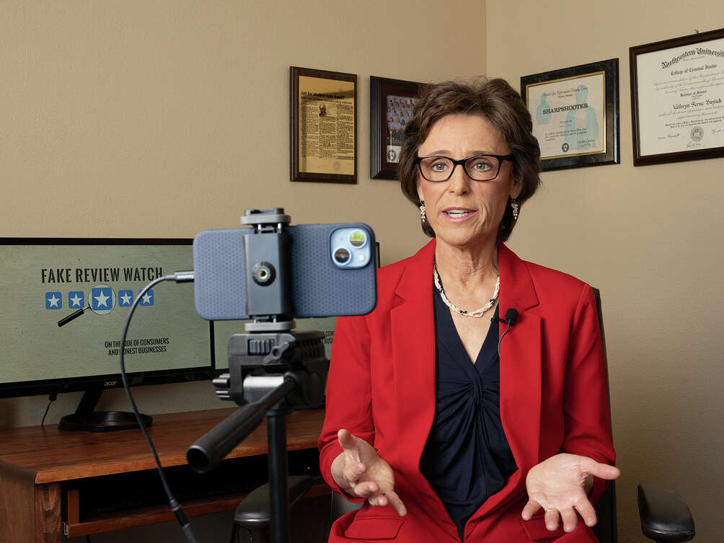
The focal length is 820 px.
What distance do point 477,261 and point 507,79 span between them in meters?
1.52

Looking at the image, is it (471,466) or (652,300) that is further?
(652,300)

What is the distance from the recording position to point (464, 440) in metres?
1.56

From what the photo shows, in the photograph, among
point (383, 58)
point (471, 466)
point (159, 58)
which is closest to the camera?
point (471, 466)

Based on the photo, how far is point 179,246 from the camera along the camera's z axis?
7.15 feet

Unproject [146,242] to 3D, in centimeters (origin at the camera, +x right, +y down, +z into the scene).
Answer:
(-56, -8, 212)

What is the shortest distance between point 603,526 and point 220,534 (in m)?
1.19

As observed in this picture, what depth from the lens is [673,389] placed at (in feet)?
8.26

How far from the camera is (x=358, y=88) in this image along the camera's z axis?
2.75 metres

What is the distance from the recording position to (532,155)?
5.59 ft

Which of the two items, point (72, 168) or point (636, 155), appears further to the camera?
point (636, 155)

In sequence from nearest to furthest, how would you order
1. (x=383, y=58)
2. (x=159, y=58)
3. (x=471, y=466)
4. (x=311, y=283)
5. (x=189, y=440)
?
(x=311, y=283) → (x=471, y=466) → (x=189, y=440) → (x=159, y=58) → (x=383, y=58)

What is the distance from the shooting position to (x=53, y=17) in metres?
2.13

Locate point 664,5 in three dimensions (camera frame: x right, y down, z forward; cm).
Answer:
(94, -82, 254)

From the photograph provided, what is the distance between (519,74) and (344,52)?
697mm

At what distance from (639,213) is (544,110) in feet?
1.75

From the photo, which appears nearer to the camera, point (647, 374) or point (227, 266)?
point (227, 266)

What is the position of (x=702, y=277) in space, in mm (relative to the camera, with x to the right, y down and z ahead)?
(1009, 17, 2436)

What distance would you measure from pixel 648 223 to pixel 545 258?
433mm

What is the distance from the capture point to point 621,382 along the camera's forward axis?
105 inches

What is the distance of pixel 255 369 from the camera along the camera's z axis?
82 centimetres

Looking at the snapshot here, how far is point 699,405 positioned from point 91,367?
174 centimetres

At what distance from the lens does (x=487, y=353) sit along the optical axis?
1.60 meters
